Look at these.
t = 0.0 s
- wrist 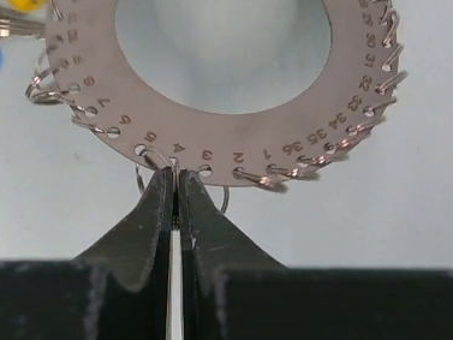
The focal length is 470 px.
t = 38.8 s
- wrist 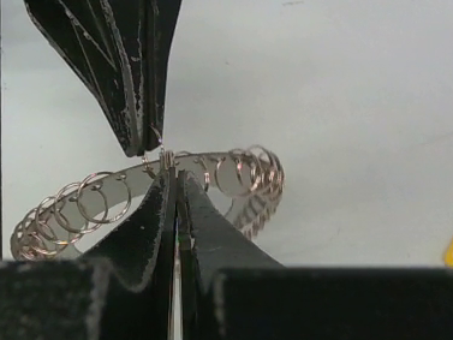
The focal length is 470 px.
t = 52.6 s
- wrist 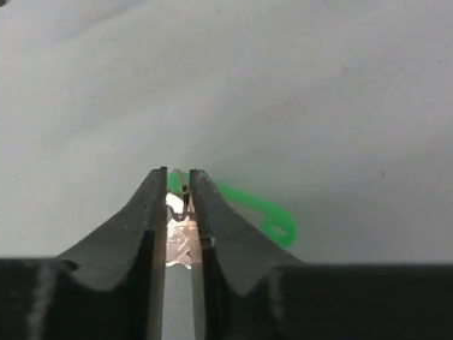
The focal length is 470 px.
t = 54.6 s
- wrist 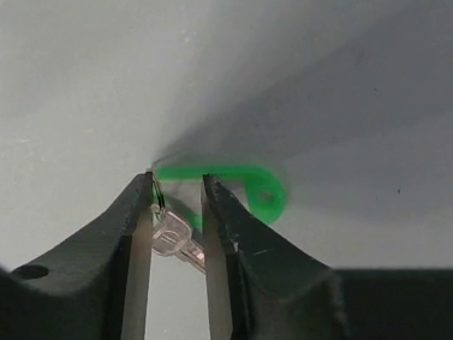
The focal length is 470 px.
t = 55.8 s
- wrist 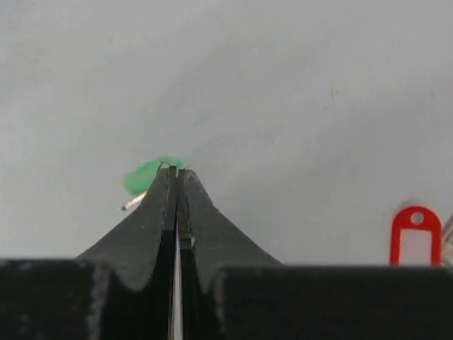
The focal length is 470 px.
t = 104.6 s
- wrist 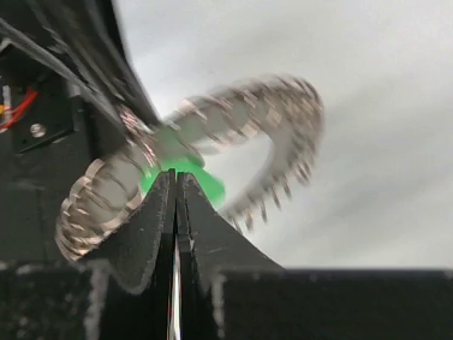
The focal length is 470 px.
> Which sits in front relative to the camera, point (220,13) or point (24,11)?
Closer: point (24,11)
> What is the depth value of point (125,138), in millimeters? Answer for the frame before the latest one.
About 237 millimetres.
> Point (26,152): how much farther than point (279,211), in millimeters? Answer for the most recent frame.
About 89 millimetres.
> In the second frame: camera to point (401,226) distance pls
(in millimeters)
Looks like 395 millimetres.
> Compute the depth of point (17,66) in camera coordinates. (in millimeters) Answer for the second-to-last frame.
Depth: 237 millimetres.
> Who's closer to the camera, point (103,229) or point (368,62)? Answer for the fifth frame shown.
point (103,229)
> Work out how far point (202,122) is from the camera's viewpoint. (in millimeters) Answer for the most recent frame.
Roughly 184 millimetres.
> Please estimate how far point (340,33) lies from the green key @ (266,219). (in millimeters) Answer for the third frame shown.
My estimate is 79 millimetres.
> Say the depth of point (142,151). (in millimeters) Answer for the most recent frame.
Looks like 172 millimetres.
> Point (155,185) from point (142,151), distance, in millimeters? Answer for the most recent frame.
Around 47 millimetres.
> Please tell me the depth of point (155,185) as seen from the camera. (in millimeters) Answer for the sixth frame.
129 millimetres.
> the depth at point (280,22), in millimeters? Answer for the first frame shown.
Roughly 226 millimetres.
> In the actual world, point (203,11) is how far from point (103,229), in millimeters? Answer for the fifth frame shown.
About 130 millimetres.
